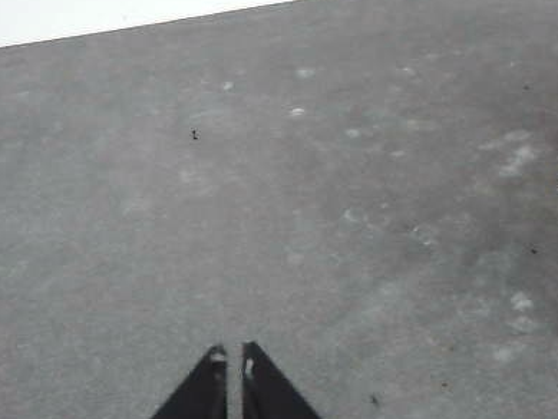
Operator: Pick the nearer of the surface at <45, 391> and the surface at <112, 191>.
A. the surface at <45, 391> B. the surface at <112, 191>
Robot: A
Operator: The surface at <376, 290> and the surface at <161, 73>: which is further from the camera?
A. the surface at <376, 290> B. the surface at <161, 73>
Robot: B
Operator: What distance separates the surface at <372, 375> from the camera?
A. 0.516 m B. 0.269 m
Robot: B
